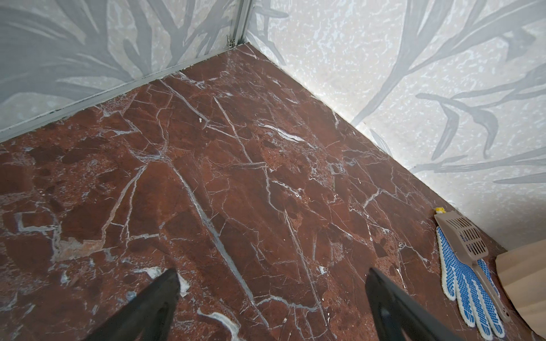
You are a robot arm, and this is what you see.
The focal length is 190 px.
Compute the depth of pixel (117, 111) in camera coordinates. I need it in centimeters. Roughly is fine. Roughly 26 cm.
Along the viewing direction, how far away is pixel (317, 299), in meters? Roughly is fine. Roughly 0.24 m.
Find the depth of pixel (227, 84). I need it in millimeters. Roughly 383 mm.
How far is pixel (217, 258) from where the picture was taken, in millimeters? Roughly 222 mm.
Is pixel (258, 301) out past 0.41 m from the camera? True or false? False.
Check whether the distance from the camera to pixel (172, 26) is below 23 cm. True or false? False.
